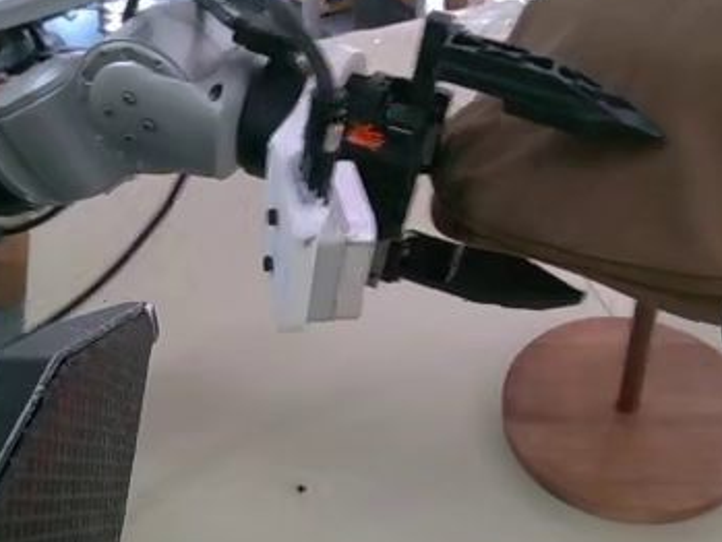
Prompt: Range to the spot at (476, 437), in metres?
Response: 0.483 metres.

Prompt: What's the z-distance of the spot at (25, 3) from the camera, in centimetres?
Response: 114.6 centimetres.

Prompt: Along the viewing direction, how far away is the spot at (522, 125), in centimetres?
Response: 32.3 centimetres.

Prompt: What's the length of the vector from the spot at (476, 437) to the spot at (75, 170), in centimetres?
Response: 27.0 centimetres.

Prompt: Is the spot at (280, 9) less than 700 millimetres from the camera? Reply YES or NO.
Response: YES.

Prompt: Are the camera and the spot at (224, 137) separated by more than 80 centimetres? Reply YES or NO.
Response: NO.

